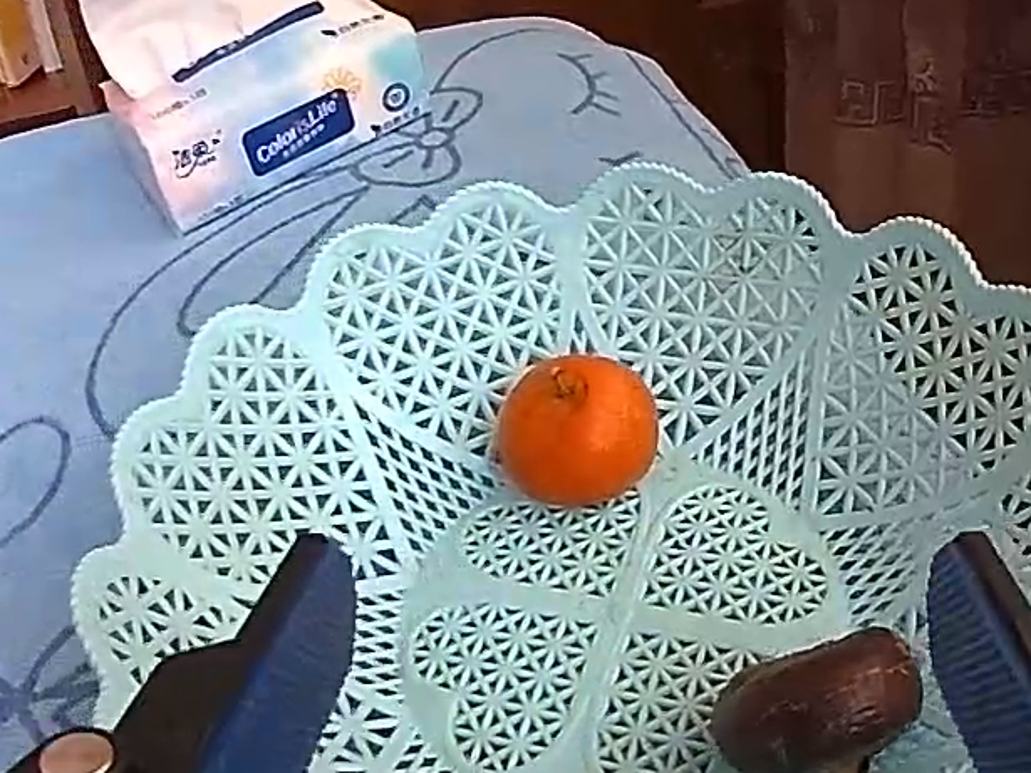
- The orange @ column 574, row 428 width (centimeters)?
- 3.9 cm
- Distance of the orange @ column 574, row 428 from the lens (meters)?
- 0.240 m
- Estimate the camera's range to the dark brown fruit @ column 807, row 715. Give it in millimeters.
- 170 mm
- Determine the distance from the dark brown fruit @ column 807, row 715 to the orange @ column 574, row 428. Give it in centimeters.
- 9.3 cm
